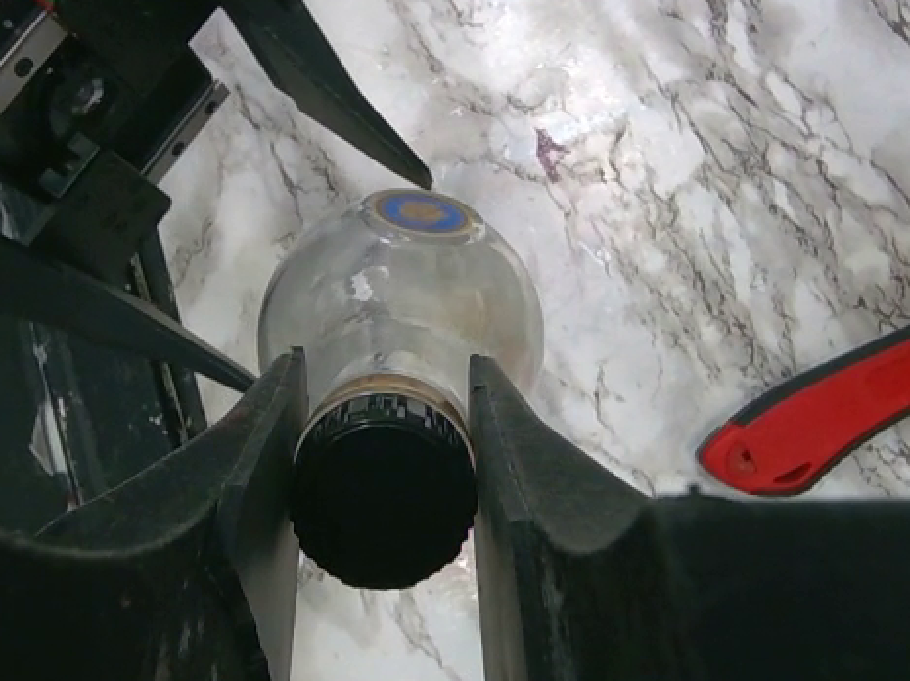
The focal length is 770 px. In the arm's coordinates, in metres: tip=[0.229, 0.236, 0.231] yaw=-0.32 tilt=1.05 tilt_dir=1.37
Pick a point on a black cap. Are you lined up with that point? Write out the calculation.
Black cap: at (384, 501)
Spot straight below the gripper: (396, 374)
Offset right in the picture: about 0.007 m
Offset up in the picture: about -0.020 m
Picture right, in the arm's axes = (cos(yaw), sin(yaw)) = (cos(-0.32), sin(-0.32)) = (0.949, -0.315)
Picture up, in the arm's axes = (-sin(yaw), cos(yaw)) = (0.315, 0.949)
Move = offset right * picture right + offset up * picture up = 0.007 * (0.949, -0.315) + (-0.020) * (0.315, 0.949) = (0.000, -0.021) m
Goal = tip + move = (0.229, 0.236) + (0.000, -0.021) = (0.229, 0.215) m
Length of the move = sqrt(0.000^2 + (-0.021)^2) = 0.021 m
Lined up (within 0.02 m)? 0.021 >= 0.02, so no
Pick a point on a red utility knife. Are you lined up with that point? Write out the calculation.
Red utility knife: at (779, 445)
Spot straight below the gripper: (396, 374)
Offset right in the picture: about 0.109 m
Offset up in the picture: about -0.025 m
Picture right, in the arm's axes = (cos(yaw), sin(yaw)) = (cos(-0.32), sin(-0.32)) = (0.949, -0.315)
Picture up, in the arm's axes = (-sin(yaw), cos(yaw)) = (0.315, 0.949)
Move = offset right * picture right + offset up * picture up = 0.109 * (0.949, -0.315) + (-0.025) * (0.315, 0.949) = (0.096, -0.058) m
Goal = tip + move = (0.229, 0.236) + (0.096, -0.058) = (0.325, 0.178) m
Length of the move = sqrt(0.096^2 + (-0.058)^2) = 0.112 m
Lined up (within 0.02 m)? 0.112 >= 0.02, so no
